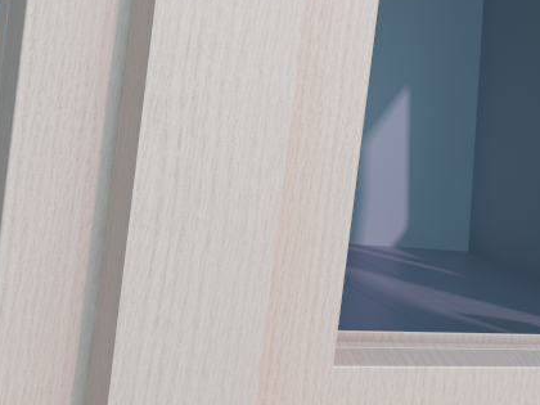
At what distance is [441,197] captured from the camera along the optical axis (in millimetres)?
7072

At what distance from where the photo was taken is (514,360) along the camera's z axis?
638 millimetres

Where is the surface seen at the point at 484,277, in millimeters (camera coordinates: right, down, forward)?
(1169, 412, 6193)

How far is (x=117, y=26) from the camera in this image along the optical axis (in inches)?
21.0

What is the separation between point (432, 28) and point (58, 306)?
6.69m

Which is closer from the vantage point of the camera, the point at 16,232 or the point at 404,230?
the point at 16,232

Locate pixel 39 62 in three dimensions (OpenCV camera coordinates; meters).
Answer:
(-0.10, -0.06, 0.53)

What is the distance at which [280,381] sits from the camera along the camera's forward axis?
586 mm

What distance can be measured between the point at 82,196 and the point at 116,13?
85mm

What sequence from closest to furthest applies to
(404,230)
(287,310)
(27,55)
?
(27,55), (287,310), (404,230)

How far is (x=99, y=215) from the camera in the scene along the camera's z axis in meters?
0.54

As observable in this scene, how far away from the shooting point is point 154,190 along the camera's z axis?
0.53m

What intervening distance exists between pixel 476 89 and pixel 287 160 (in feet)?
22.1

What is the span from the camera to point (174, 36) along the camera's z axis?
52 cm

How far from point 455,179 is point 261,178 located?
6.67 meters

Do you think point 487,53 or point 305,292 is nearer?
point 305,292

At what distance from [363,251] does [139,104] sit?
6180mm

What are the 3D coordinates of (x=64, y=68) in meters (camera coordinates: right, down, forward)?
(-0.09, -0.06, 0.53)

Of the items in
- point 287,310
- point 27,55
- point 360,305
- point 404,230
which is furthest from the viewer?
point 404,230

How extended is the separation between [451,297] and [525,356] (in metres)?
4.89

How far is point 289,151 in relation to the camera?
1.87 ft

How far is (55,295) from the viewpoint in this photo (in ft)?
1.78
